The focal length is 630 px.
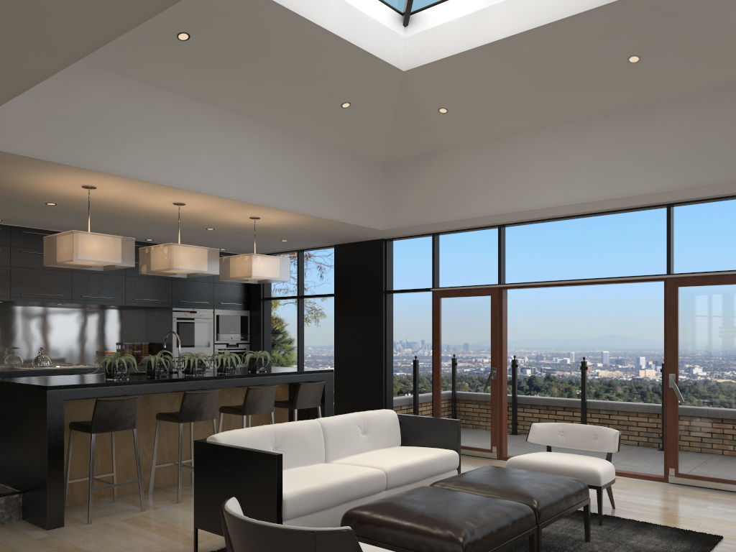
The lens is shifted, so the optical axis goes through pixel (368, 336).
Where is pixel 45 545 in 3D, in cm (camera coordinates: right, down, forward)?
(-222, 143, 436)

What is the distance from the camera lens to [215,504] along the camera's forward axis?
4.04m

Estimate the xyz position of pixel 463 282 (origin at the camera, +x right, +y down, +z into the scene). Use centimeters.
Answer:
(117, -67, 774)

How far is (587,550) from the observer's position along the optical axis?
4203mm

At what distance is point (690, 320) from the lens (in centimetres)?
605

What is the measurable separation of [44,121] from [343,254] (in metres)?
4.68

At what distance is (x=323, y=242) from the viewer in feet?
28.8

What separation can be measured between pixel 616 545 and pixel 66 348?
23.9ft

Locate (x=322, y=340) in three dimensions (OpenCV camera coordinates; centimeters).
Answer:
(-67, 5, 927)

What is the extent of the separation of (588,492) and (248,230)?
5.11 meters

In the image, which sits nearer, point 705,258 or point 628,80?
point 628,80

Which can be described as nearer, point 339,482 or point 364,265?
point 339,482

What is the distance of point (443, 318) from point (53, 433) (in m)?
4.62

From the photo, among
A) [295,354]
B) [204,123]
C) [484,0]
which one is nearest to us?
[484,0]

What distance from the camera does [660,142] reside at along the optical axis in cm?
573

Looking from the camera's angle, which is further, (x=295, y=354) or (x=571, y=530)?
(x=295, y=354)

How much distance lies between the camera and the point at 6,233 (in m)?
7.35

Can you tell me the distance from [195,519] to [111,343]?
5611 mm

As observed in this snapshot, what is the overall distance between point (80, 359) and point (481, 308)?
548cm

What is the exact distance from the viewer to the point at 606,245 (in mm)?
6640

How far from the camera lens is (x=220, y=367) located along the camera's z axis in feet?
20.6

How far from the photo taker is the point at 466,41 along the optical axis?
5.52 metres

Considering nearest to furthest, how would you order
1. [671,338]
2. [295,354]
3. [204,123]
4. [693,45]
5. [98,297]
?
[693,45], [204,123], [671,338], [98,297], [295,354]
